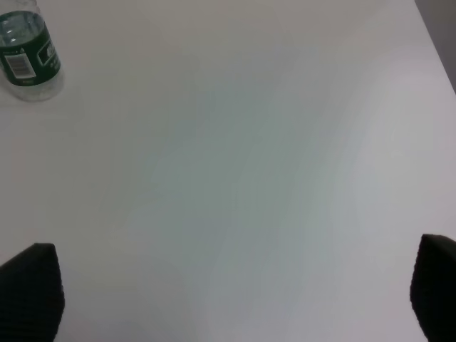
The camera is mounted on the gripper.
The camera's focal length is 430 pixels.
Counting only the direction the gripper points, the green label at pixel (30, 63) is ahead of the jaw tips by 29.5 cm.
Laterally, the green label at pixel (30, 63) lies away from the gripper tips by 16.7 cm left.
